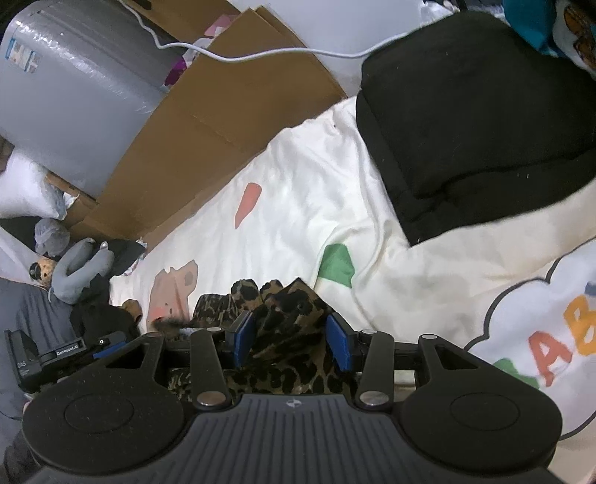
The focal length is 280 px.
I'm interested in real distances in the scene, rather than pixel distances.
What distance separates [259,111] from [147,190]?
0.412 metres

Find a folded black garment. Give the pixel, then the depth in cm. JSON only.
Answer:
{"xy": [469, 123], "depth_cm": 18.4}

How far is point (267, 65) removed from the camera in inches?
14.01

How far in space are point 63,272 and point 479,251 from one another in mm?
1088

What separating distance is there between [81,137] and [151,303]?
0.522 m

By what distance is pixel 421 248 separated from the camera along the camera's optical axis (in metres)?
0.217

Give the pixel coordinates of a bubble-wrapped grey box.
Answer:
(75, 104)

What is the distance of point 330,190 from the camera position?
1.040 feet

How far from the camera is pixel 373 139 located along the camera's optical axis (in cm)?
28.1

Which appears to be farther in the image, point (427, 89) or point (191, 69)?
point (191, 69)

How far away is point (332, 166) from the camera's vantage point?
33.2 cm

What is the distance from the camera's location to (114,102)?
18.74 inches

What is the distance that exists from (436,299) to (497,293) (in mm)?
50

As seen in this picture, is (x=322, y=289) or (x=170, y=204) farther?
(x=170, y=204)

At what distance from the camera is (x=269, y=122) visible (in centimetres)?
46.0

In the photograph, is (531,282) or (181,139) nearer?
(531,282)

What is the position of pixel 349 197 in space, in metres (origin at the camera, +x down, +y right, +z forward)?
(-0.060, 0.058, 0.294)

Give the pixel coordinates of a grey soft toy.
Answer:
(78, 268)

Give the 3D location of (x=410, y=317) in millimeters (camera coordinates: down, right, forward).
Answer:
(51, 89, 200)

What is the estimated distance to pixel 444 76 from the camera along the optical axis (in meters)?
0.215
